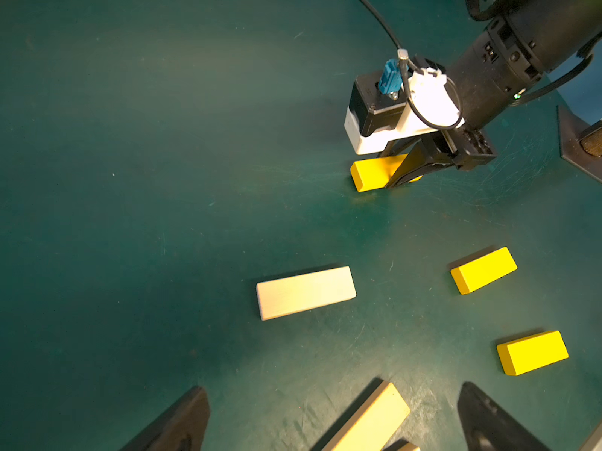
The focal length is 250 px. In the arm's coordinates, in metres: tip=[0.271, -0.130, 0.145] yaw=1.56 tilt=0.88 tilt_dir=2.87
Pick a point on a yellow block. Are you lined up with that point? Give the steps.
Yellow block: pixel (534, 351)
Going straight down, the gripper lands at: (287, 355)
Error right in the image ≈ 0.268 m
Error up in the image ≈ -0.001 m
Image right, in the arm's axes = (cos(yaw), sin(yaw)) = (cos(1.56), sin(1.56)) = (0.011, 1.000)
Image up, in the arm's axes = (-sin(yaw), cos(yaw)) = (-1.000, 0.011)
Move = error right × image right + error up × image up = 0.268 × (0.011, 1.000) + (-0.001) × (-1.000, 0.011) = (0.004, 0.268) m
Goal = tip + move = (0.271, -0.130) + (0.004, 0.268) = (0.275, 0.138) m
Distance to move = √(0.004² + 0.268²) = 0.268 m
Lined up (within 0.02 m)? 0.268 ≥ 0.02, so no
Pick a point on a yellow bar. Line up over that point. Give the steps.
Yellow bar: pixel (373, 171)
Going straight down, the gripper lands at: (287, 355)
Error right in the image ≈ 0.078 m
Error up in the image ≈ 0.170 m
Image right, in the arm's axes = (cos(yaw), sin(yaw)) = (cos(1.56), sin(1.56)) = (0.011, 1.000)
Image up, in the arm's axes = (-sin(yaw), cos(yaw)) = (-1.000, 0.011)
Move = error right × image right + error up × image up = 0.078 × (0.011, 1.000) + 0.170 × (-1.000, 0.011) = (-0.169, 0.080) m
Goal = tip + move = (0.271, -0.130) + (-0.169, 0.080) = (0.102, -0.050) m
Distance to move = √((-0.169)² + 0.080²) = 0.187 m
Lined up before the move (within 0.02 m)? 0.187 ≥ 0.02, so no
